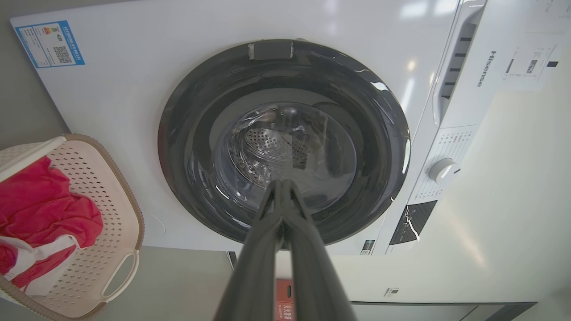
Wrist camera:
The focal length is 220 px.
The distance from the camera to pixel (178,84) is 16.3 inches.
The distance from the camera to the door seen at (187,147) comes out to 18.0 inches.
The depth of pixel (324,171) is 20.6 inches.
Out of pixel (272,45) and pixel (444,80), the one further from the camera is pixel (444,80).
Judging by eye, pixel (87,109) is 18.0 inches from the camera.
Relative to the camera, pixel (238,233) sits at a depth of 23.1 inches.
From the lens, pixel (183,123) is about 16.8 inches away.
